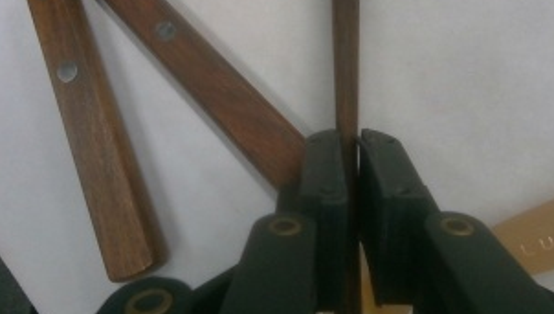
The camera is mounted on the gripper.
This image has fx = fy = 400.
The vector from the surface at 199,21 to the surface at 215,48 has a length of 1.1 centimeters.
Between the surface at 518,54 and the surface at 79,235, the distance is 14.7 centimeters.
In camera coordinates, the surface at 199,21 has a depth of 12.9 centimeters.
